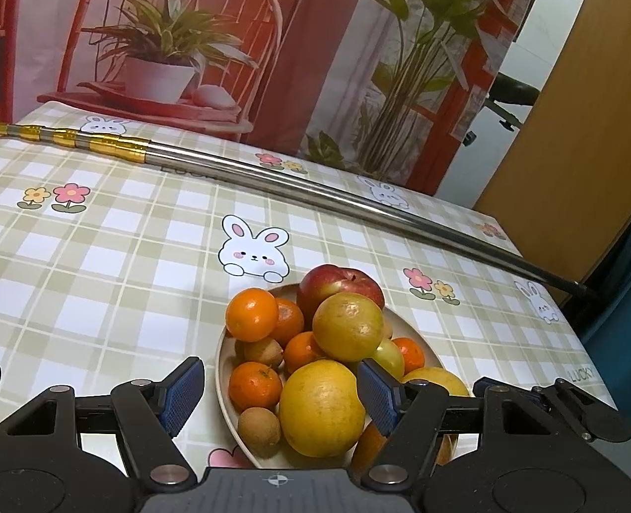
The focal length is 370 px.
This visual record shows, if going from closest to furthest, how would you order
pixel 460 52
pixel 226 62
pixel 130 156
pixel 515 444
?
1. pixel 515 444
2. pixel 130 156
3. pixel 226 62
4. pixel 460 52

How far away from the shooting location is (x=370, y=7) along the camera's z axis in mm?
609

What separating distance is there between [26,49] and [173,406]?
0.771 metres

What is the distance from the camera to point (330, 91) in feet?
2.359

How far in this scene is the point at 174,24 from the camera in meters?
0.548

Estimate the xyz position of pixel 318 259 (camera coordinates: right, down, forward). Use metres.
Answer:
(0.004, 0.004, 0.389)

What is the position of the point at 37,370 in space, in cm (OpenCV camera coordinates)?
(-17.5, 7.2, 17.9)

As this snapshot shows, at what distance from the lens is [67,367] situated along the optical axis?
191 millimetres

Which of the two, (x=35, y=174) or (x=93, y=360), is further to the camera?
(x=35, y=174)

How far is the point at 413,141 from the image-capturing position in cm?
83.0

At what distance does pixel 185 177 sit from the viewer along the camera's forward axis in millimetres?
416

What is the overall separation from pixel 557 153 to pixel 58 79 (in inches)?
39.84

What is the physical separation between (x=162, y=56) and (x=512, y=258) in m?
0.720

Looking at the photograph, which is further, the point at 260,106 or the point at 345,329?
the point at 260,106

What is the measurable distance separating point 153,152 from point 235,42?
1.154 ft

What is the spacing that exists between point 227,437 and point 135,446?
16.2 centimetres

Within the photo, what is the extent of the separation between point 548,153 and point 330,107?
476 millimetres

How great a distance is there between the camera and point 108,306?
0.242 meters

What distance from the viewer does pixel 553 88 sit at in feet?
1.975

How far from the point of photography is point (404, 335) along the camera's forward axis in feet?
1.053

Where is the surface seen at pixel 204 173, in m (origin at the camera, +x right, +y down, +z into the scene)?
(-0.132, -0.101, 0.427)

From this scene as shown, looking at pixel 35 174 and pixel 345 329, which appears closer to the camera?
pixel 345 329

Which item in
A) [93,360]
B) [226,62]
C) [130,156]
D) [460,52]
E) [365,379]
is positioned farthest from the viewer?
[460,52]
